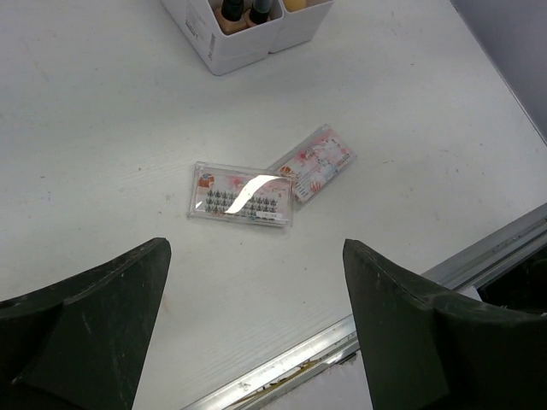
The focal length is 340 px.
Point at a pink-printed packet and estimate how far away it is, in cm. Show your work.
Pixel: (323, 155)
Opposite edges: (298, 145), (330, 181)
Size in pixels = √((330 - 298)² + (181 - 145)²) = 48 px
Physical size ≈ 6.1 cm
Distance = focal length × physical size / size in pixels = 340 × 6.1 / 48 = 43.2 cm
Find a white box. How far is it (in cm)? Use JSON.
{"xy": [225, 53], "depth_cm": 40.1}
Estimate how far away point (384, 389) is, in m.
0.10
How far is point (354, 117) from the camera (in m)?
0.48
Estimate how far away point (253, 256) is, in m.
0.38
